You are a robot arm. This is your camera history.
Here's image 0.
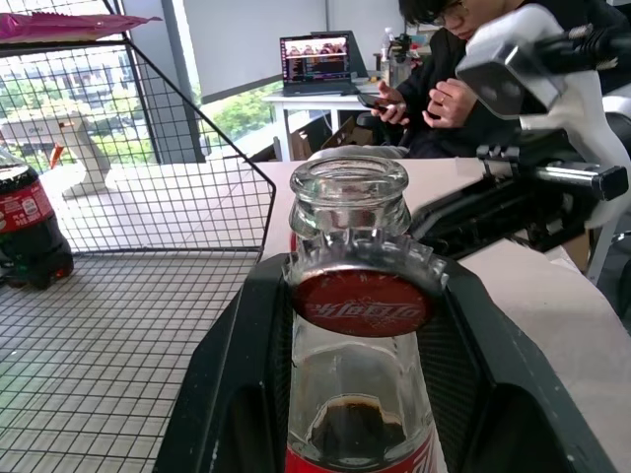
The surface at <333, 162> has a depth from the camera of 8.5 centimetres.
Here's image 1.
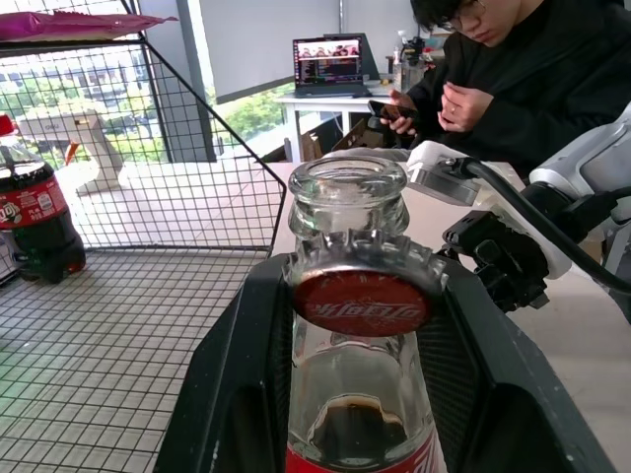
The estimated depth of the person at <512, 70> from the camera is 83.6 centimetres.
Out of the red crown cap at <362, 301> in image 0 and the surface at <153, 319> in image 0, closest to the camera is the red crown cap at <362, 301> in image 0.
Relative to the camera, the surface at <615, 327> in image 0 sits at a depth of 26.0 centimetres.
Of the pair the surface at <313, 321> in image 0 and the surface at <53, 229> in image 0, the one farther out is the surface at <53, 229> in image 0.
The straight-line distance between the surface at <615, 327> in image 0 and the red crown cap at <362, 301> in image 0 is 27.2 centimetres.
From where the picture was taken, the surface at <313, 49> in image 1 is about 168.4 centimetres away.
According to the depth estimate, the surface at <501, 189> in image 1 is 20.2 centimetres from the camera.
